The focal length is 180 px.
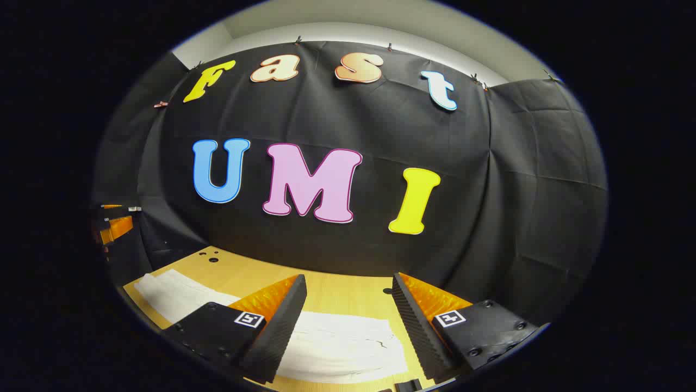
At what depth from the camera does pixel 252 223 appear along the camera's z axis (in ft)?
2.21

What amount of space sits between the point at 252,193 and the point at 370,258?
0.61 metres

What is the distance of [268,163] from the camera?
62.9 centimetres

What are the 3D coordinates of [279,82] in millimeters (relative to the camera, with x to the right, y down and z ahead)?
(-301, -581, 550)

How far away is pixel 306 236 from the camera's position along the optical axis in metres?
0.71

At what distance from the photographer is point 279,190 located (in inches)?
25.54

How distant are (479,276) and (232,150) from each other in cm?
136.5

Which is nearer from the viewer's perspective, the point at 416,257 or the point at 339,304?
the point at 339,304

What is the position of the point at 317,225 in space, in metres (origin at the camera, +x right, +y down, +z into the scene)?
(-0.129, 0.114, 0.696)

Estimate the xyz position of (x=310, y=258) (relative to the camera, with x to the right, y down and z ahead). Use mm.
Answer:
(-176, 297, 737)

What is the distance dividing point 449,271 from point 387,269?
0.36 meters

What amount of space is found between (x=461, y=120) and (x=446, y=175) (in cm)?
33.8

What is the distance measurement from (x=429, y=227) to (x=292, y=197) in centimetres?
61.1

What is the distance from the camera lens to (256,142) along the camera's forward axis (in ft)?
1.98

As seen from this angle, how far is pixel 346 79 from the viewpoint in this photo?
0.57 metres

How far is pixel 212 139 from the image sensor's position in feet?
1.85

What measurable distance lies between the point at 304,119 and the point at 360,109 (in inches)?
8.74

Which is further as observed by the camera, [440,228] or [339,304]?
[440,228]

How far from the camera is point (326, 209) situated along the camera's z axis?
26.58 inches

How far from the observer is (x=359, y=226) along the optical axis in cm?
70.1

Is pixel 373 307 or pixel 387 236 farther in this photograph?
pixel 387 236
